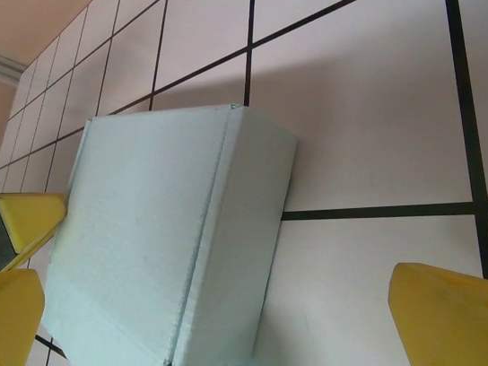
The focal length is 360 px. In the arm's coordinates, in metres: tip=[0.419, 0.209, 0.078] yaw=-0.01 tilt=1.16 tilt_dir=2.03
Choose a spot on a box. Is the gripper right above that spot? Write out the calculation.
Box: pixel (162, 232)
Where the gripper would land: (337, 300)
Gap right in the image ≈ -0.052 m
Gap up in the image ≈ 0.029 m
Image right, in the arm's axes = (cos(yaw), sin(yaw)) = (cos(-0.01), sin(-0.01)) = (1.000, -0.010)
Image up, in the arm's axes = (-sin(yaw), cos(yaw)) = (0.010, 1.000)
Move = gap right × image right + gap up × image up = -0.052 × (1.000, -0.010) + 0.029 × (0.010, 1.000) = (-0.052, 0.030) m
Target = tip + move = (0.419, 0.209) + (-0.052, 0.030) = (0.367, 0.239) m
Length of the move = √((-0.052)² + 0.030²) = 0.060 m
Lined up (within 0.02 m)? 0.060 ≥ 0.02, so no
